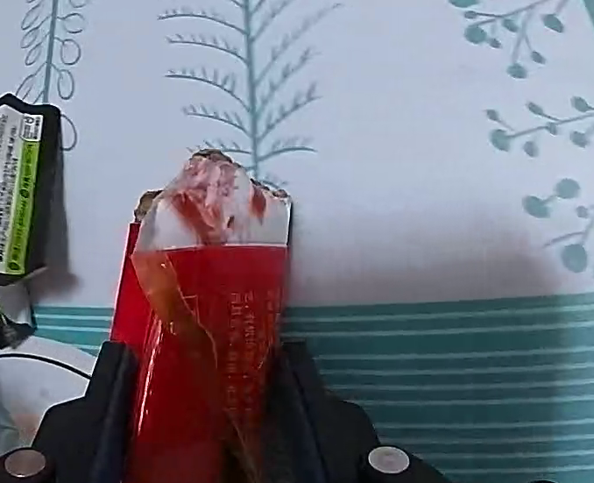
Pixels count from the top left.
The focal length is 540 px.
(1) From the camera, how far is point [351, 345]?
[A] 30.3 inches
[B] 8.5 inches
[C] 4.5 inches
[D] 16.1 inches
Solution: C
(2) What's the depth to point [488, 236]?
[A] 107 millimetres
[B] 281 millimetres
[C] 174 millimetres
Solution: A
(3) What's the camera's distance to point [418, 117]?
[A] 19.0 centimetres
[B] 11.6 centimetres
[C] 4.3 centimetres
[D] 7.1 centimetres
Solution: B
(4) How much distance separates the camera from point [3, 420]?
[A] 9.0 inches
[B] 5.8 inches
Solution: B
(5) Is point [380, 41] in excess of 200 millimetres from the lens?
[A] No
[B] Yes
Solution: A
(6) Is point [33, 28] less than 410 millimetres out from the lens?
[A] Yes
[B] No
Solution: A
